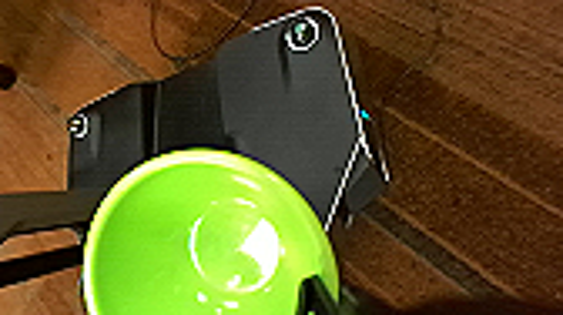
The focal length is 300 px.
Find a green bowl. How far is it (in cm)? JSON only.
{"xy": [209, 242], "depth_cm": 16.5}
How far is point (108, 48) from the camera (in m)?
1.05
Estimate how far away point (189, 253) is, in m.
0.17
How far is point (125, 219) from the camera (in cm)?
14.3
